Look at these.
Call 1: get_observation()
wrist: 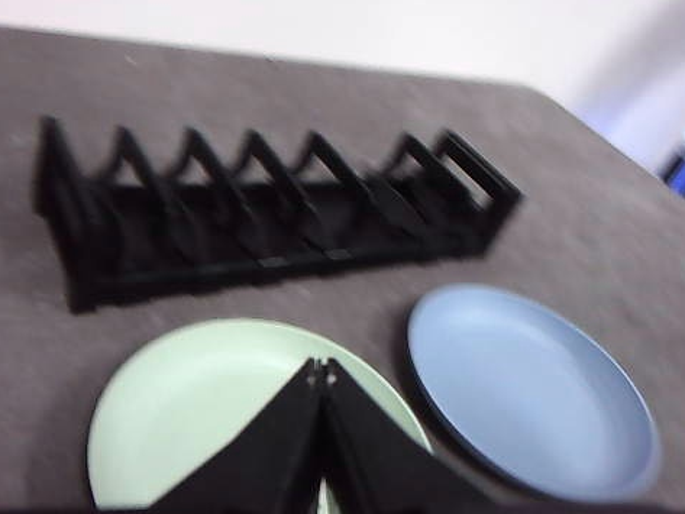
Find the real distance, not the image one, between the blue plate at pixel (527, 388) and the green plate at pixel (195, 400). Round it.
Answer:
27 cm
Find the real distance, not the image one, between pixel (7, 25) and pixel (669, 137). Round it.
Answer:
153 cm
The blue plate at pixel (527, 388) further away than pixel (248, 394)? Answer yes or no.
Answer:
yes
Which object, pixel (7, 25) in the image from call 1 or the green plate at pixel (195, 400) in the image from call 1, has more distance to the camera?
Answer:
pixel (7, 25) in the image from call 1
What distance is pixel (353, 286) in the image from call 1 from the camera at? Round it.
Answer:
55 cm
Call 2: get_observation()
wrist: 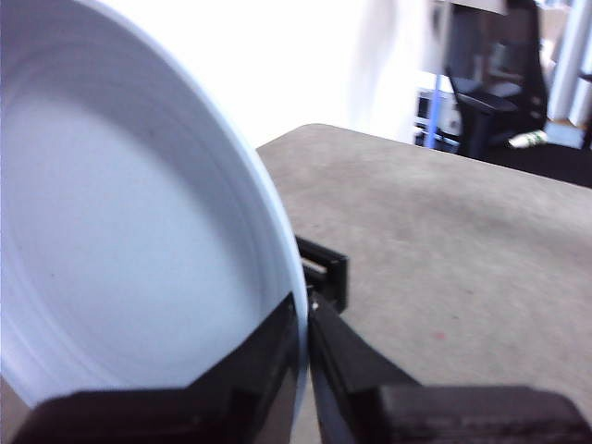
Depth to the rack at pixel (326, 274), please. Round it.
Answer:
50 cm
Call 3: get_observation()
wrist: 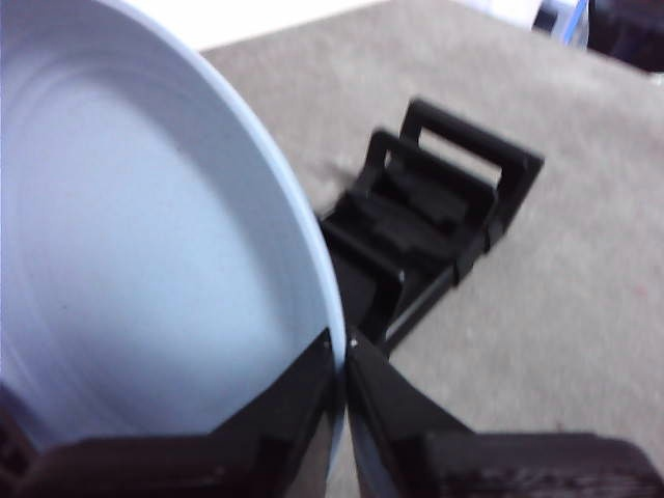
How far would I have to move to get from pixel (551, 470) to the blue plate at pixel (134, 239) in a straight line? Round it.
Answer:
14 cm
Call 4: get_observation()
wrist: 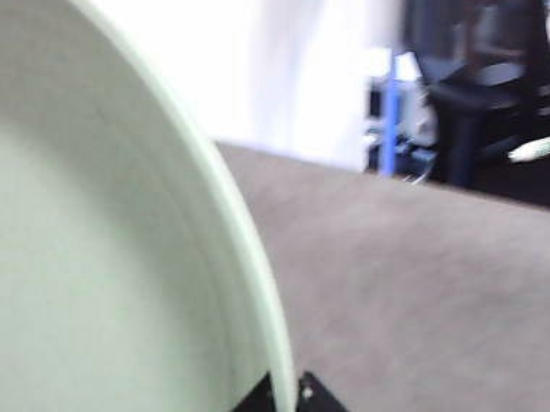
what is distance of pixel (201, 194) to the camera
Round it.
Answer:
13 cm
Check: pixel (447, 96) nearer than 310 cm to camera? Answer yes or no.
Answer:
yes
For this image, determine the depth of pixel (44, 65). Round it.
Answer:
15 cm
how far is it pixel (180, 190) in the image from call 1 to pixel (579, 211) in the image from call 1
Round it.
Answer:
53 cm
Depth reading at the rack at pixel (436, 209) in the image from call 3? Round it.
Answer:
39 cm
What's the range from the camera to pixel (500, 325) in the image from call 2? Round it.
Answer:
50 cm
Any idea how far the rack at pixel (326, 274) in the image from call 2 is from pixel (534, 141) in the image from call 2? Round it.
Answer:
152 cm
